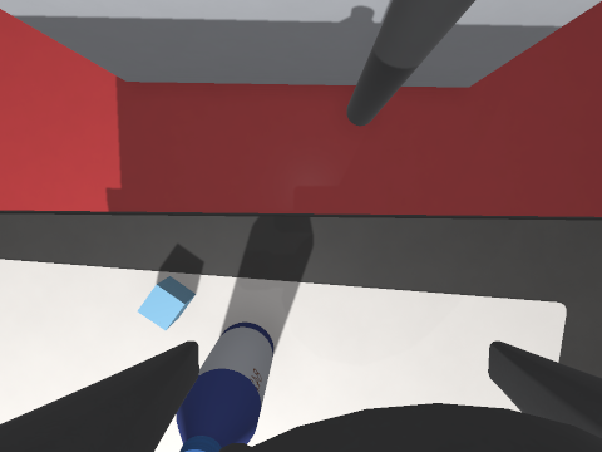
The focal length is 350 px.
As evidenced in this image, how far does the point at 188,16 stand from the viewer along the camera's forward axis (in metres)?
0.688

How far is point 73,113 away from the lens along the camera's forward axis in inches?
45.00

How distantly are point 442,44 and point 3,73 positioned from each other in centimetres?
129.0

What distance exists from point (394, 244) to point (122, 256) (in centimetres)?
30.4

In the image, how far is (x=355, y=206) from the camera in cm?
114.2

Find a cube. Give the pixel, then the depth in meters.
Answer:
(166,303), 0.369 meters

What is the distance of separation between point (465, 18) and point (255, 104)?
2.138 ft

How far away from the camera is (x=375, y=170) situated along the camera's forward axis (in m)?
1.127

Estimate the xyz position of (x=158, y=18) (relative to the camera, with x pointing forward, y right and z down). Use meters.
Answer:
(0.698, -0.273, -0.402)

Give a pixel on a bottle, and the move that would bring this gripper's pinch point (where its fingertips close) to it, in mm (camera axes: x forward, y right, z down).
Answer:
[227,391], offset (175, -69, 90)

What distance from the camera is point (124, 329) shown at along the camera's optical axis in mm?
411

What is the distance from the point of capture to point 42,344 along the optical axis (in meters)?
0.416

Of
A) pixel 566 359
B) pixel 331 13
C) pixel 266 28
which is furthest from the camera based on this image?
pixel 266 28

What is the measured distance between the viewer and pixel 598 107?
42.57 inches

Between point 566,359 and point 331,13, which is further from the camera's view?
point 331,13

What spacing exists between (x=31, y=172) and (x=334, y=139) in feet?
3.181

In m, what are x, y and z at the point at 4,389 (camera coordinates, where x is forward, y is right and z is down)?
(0.423, -0.340, 0.189)

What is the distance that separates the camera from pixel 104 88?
113.2 cm
